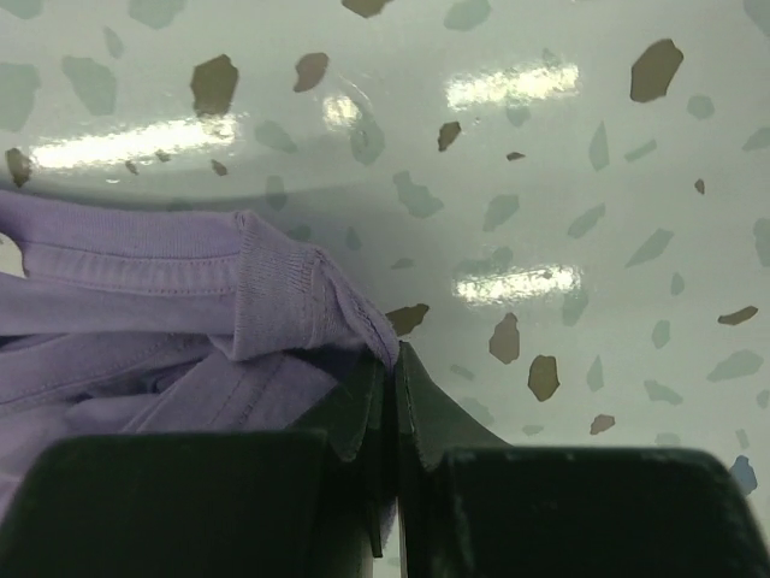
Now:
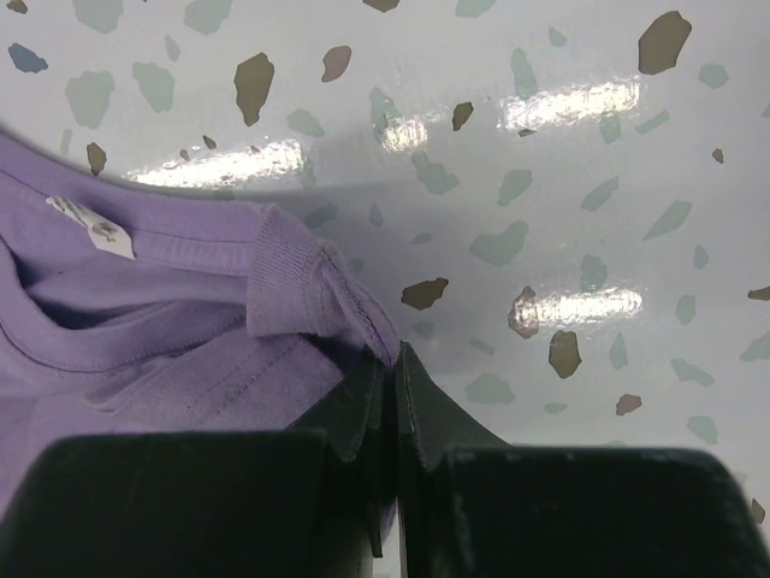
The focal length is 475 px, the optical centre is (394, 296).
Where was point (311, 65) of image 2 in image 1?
[281, 72]
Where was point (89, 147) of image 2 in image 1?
[9, 153]
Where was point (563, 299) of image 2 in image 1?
[544, 324]
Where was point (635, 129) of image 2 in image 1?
[624, 157]
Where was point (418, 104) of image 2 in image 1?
[401, 121]
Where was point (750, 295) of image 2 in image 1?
[720, 320]
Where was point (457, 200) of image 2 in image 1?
[441, 224]
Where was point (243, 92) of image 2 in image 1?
[202, 98]
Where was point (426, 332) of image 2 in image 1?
hidden
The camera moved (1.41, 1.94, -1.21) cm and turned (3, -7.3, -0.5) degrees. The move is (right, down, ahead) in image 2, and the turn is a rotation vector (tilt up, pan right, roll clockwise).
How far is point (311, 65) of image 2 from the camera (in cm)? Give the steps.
Same point in image 1: (281, 72)
Lens distortion: small
Corrected for the turn = (281, 72) rotated by (-3, 7.3, 0.5) degrees = (347, 105)
Disparity in y = 105 - 65 = 40 px
Pixels from centre = 105 - 296 = -191 px
Depth = (focal length * move down - pixels from centre * move ahead) / disparity = (475 * 1.94 - (-191) * (-1.21)) / 40 = (921.5 - 231.11) / 40 = 690.39 / 40 = 17.3 cm
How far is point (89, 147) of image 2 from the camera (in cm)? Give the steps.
Same point in image 1: (9, 153)
Lens distortion: small
Corrected for the turn = (9, 153) rotated by (-3, 7.3, 0.5) degrees = (106, 188)
Disparity in y = 188 - 147 = 41 px
Pixels from centre = 188 - 296 = -108 px
Depth = (focal length * move down - pixels from centre * move ahead) / disparity = (475 * 1.94 - (-108) * (-1.21)) / 41 = (921.5 - 130.68) / 41 = 790.82 / 41 = 19.3 cm
